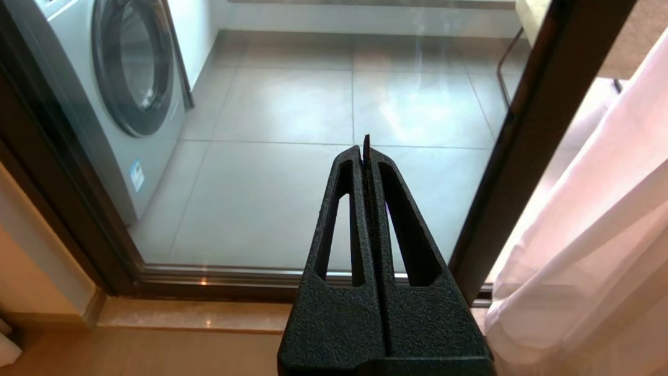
farther from camera: point (255, 259) or point (534, 63)?
Point (255, 259)
What's the distance from my viewpoint to point (463, 267)? Round it.
105cm
Tell me how far into the scene point (74, 309) sits, measured from the camera. Round it.
101cm
